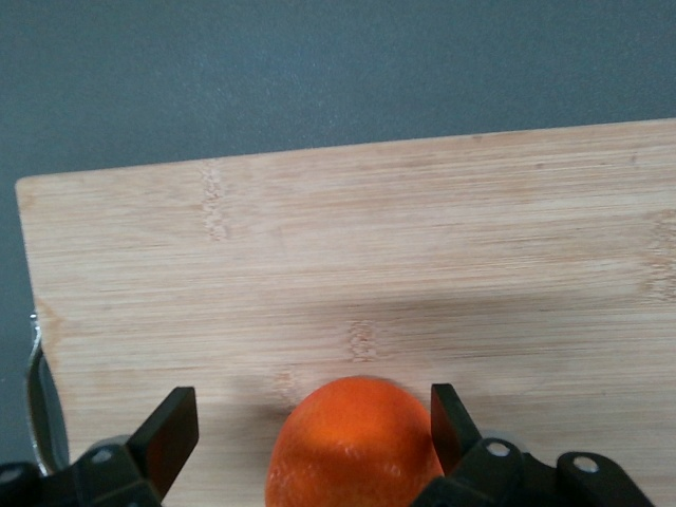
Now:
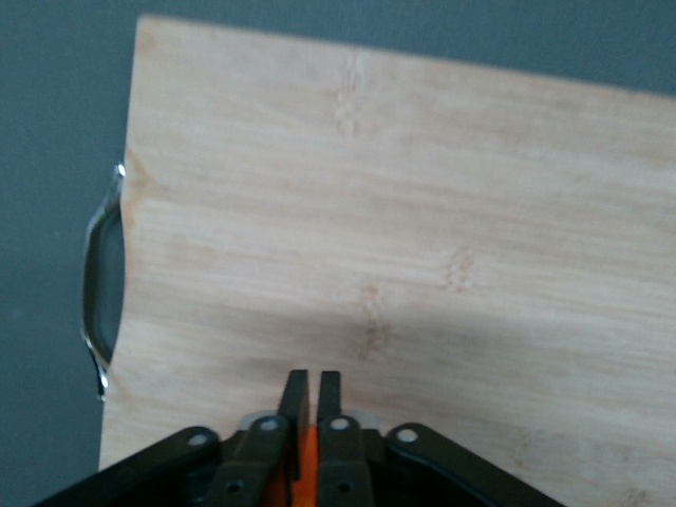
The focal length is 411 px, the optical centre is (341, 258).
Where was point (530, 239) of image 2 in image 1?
[420, 296]
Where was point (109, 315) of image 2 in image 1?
[63, 444]
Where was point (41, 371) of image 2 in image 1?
out of view
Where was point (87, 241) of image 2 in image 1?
[27, 383]
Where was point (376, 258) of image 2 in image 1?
[279, 346]
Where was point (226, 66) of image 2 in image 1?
[100, 204]
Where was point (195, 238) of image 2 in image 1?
[114, 363]
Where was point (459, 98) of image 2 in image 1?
[315, 181]
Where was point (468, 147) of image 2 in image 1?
[335, 224]
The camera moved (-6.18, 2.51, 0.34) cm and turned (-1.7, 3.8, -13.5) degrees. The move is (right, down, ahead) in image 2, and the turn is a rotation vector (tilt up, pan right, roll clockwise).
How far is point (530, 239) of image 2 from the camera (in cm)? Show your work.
Match in image 1: (420, 296)
Lens distortion: small
With the camera's turn undone = (420, 296) rotated by (1.7, -3.8, 13.5) degrees = (383, 298)
Disparity in x = 383 − 530 = -147 px
Pixels from centre = 383 − 341 = 42 px
Depth = (focal length × move right − pixels from centre × move ahead) / disparity = (411 × (-6.18) − 42 × 0.34) / (-147) = (-2539.98 − 14.28) / (-147) = -2554.26 / (-147) = 17.4 cm
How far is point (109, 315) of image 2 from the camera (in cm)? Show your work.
Match in image 1: (63, 444)
Lens distortion: small
With the camera's turn undone = (63, 444) rotated by (1.7, -3.8, 13.5) degrees = (-12, 363)
Disparity in x = -12 − 109 = -121 px
Pixels from centre = -12 − 341 = -353 px
Depth = (focal length × move right − pixels from centre × move ahead) / disparity = (411 × (-6.18) − (-353) × 0.34) / (-121) = (-2539.98 − (-120.02)) / (-121) = -2419.96 / (-121) = 20.0 cm
